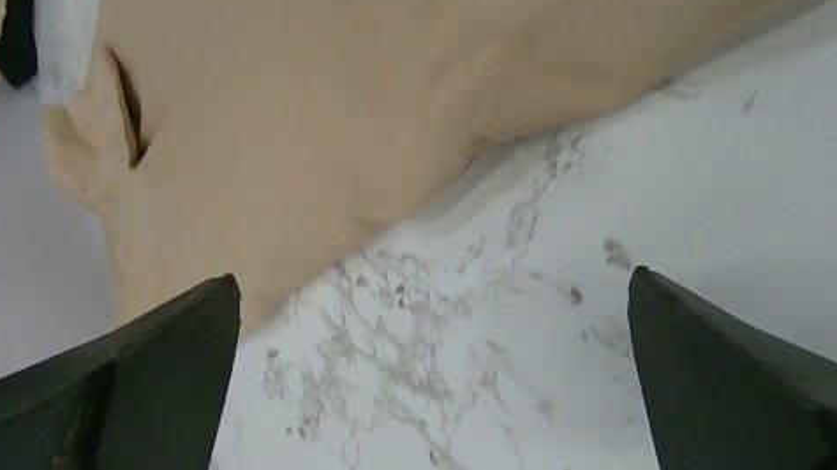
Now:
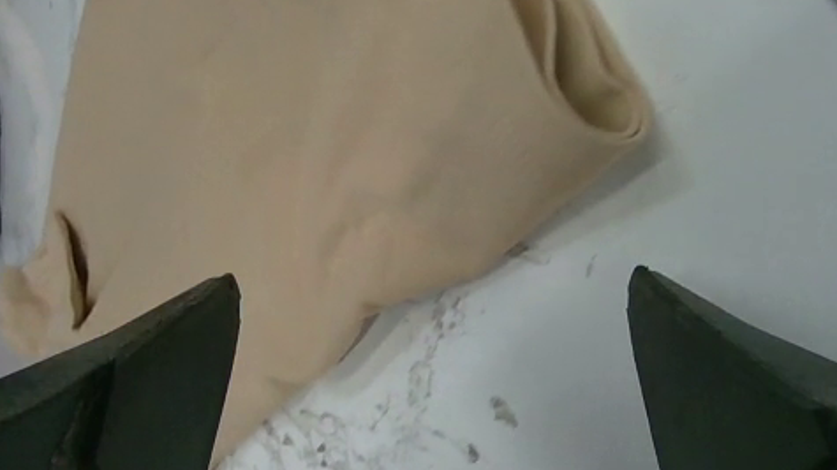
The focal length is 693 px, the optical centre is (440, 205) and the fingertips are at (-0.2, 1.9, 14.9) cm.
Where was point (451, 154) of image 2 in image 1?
out of view
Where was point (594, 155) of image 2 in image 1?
out of view
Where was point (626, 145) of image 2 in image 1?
out of view
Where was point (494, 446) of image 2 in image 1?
[601, 288]
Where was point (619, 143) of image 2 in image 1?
out of view
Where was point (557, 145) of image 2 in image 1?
out of view
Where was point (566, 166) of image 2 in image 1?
out of view
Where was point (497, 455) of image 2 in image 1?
[604, 297]
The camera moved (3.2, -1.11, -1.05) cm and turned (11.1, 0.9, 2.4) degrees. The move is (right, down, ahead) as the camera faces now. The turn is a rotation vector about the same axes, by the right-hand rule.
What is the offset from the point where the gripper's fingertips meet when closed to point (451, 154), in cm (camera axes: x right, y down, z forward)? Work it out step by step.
In image 1: out of view, so can't triangulate
Depth by eye ≈ 20.0 cm
Right of the camera = (x − centre x) × depth / focal length = (451 − 440) × 20.0 / 693 = 0.3 cm
Down from the camera = (y − centre y) × depth / focal length = (154 − 205) × 20.0 / 693 = -1.5 cm
Offset = (right, down, depth) − fingertips = (0.3, -1.5, 20.0) − (-0.2, 1.9, 14.9) = (0.5, -3.4, 5.1) cm
Between the fingers? no
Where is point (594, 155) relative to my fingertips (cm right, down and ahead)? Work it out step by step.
In image 1: out of view, so can't triangulate
Depth by eye ≈ 15.2 cm
Right of the camera = (x − centre x) × depth / focal length = (594 − 440) × 15.2 / 693 = 3.4 cm
Down from the camera = (y − centre y) × depth / focal length = (155 − 205) × 15.2 / 693 = -1.1 cm
Offset = (right, down, depth) − fingertips = (3.4, -1.1, 15.2) − (-0.2, 1.9, 14.9) = (3.6, -3.0, 0.3) cm
Between the fingers? no
